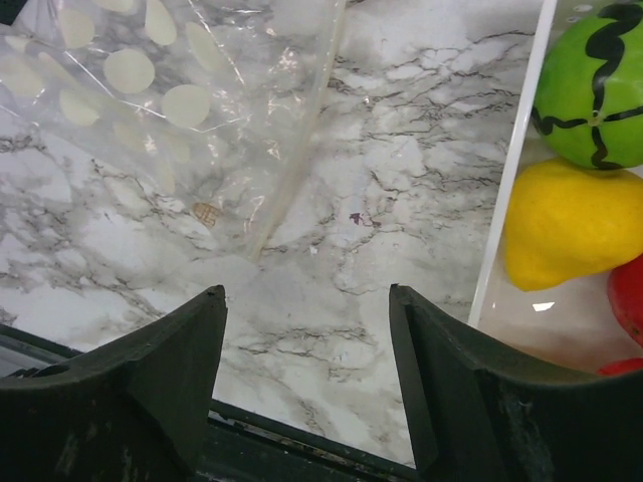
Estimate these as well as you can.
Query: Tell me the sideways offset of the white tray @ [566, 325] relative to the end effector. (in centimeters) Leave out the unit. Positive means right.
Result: 17.5
